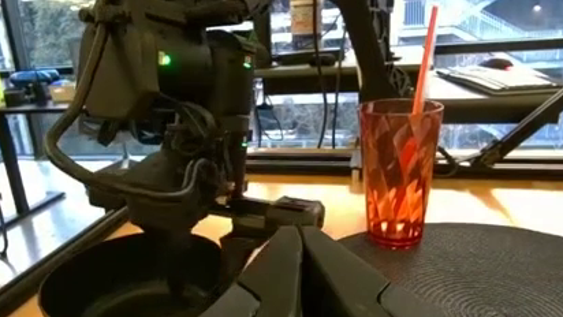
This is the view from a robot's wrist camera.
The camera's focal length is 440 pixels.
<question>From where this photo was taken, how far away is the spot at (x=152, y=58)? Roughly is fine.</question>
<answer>0.28 m or so.</answer>
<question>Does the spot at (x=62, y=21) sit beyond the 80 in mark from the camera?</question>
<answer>yes</answer>
